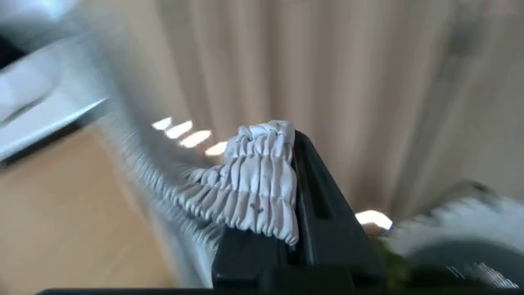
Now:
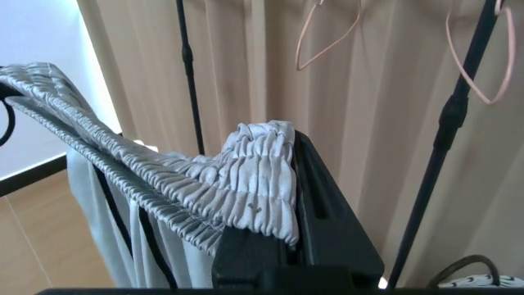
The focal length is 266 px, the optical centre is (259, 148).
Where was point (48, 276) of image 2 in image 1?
[62, 241]
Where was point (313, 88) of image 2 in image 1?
[306, 30]
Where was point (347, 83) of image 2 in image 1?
[341, 21]
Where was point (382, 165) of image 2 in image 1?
[378, 106]
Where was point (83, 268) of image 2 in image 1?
[95, 231]
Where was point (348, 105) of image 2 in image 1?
[342, 46]
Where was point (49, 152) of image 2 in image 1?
[39, 125]
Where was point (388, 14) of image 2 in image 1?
out of view
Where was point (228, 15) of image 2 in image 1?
out of view
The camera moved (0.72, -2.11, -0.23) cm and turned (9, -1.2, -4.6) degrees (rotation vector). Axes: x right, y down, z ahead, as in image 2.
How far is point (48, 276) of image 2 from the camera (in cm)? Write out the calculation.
Match in image 1: (62, 241)
Lens distortion: small
Without the rotation = (62, 241) rotated by (-9, 1.2, 4.6) degrees = (49, 272)
Parallax in y = 272 − 276 = -4 px, too small to triangulate
Depth ≈ 106.0 cm
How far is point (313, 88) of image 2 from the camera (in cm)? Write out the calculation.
Match in image 1: (306, 30)
Lens distortion: small
Without the rotation = (306, 30) rotated by (-9, 1.2, 4.6) degrees = (316, 81)
Parallax in y = 81 − 88 = -7 px, too small to triangulate
Depth ≈ 72.1 cm
